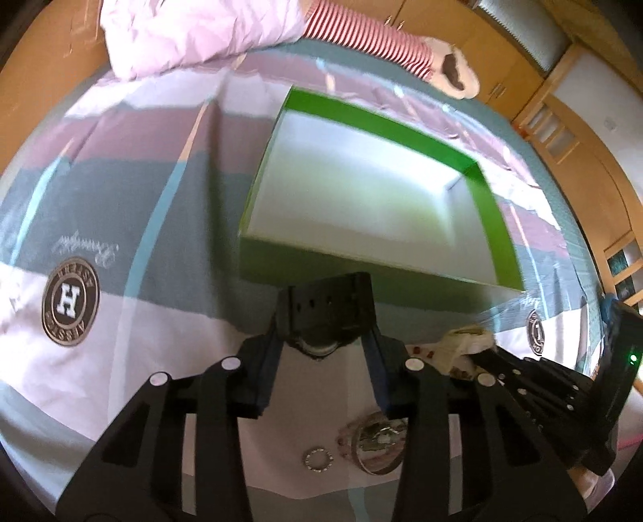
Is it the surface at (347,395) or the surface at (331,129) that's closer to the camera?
the surface at (347,395)
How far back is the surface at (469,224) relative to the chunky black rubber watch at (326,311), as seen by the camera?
20.8 cm
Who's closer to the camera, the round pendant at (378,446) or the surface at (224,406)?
the surface at (224,406)
